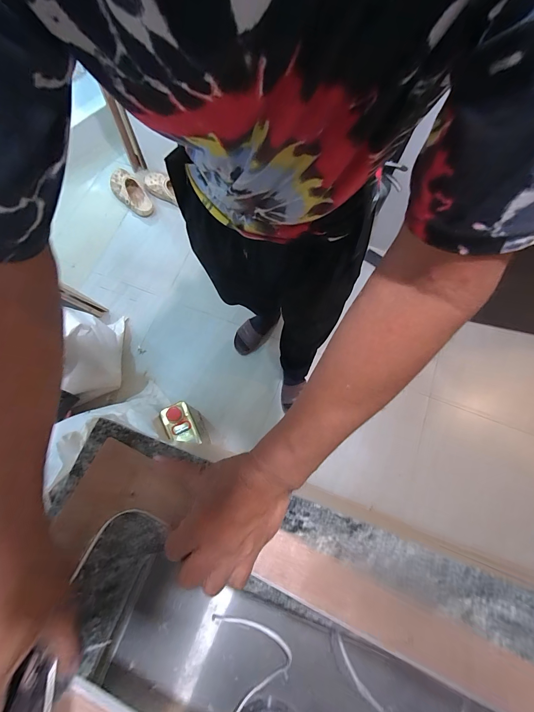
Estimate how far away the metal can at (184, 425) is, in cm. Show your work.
Edge pixels: (161, 423), (205, 423)
Actual size ≈ 15.3 cm
Size in pixels = 205 - 161 = 44 px
Focal length ≈ 310 px
Distance from the camera = focal length × actual size / size in pixels = 310 × 15.3 / 44 = 107.8 cm
